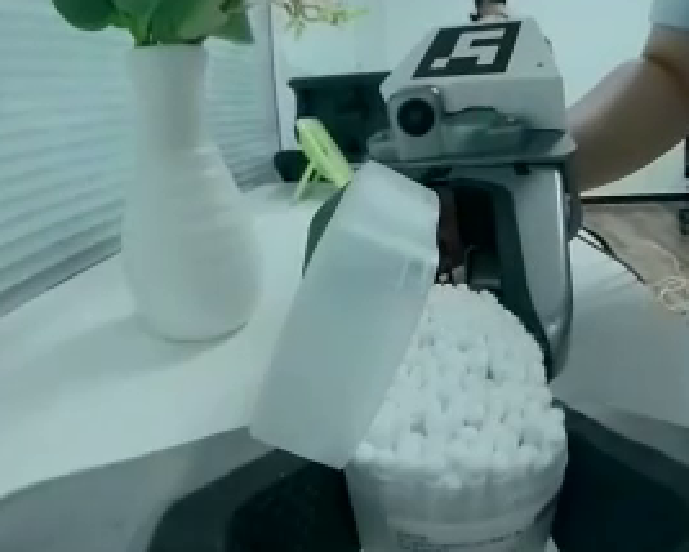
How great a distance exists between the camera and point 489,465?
0.064m

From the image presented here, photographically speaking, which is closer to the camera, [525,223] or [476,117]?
[525,223]

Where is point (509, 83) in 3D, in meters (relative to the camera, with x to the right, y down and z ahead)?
(0.068, -0.083, 0.143)

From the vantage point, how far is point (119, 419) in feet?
0.721

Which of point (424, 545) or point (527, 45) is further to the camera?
point (527, 45)

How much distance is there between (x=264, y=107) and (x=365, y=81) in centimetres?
35.6

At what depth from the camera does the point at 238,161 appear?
33.26 inches

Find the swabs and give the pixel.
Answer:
[465,375]

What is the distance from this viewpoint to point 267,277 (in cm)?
38.8

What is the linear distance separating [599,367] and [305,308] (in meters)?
0.209

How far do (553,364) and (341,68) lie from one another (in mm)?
1777

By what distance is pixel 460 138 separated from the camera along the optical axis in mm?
157

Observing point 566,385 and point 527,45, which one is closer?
point 527,45

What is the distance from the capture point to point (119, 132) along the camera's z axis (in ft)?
1.715

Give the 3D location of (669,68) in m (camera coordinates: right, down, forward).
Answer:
(0.286, -0.184, 0.238)

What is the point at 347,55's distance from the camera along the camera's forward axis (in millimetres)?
1675

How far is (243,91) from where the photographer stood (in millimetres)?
836

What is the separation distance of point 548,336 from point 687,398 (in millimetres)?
147
